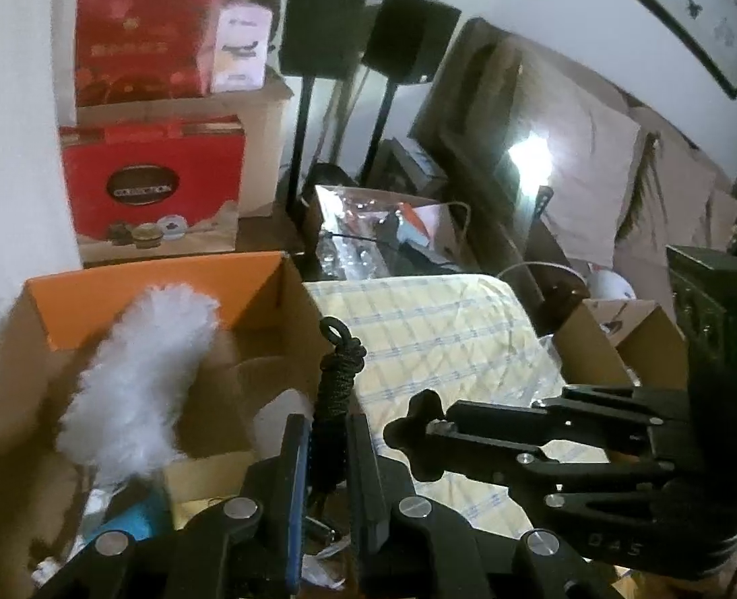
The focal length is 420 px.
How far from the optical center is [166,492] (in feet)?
0.766

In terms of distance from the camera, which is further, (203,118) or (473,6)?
(473,6)

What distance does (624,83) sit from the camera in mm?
1174

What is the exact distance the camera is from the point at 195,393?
34.3 cm

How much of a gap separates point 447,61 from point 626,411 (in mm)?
1126

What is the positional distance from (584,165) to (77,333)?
121.4 cm

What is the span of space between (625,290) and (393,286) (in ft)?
2.327

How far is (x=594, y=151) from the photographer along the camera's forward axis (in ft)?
3.342

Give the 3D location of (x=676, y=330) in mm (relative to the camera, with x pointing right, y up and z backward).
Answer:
(549, -43, -582)

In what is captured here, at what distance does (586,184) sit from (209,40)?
3.350 ft

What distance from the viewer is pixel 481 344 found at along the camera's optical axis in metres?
0.502

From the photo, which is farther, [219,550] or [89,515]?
[89,515]

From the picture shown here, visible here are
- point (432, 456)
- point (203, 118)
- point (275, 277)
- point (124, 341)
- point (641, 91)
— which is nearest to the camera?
point (432, 456)

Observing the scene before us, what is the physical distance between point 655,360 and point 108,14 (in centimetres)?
103.9

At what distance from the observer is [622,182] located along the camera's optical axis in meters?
1.058

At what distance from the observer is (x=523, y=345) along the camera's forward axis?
0.525 meters

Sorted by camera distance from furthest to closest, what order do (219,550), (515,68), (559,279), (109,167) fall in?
(515,68) > (559,279) > (109,167) > (219,550)

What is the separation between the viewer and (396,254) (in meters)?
0.802

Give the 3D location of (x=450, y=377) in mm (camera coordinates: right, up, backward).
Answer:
(93, -86, -452)

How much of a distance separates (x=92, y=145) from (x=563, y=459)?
29.07 inches

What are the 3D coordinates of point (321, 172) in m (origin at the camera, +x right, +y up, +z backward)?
(-0.119, 0.334, -1.042)

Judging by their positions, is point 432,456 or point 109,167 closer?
point 432,456

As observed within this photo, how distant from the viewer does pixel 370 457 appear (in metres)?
0.102
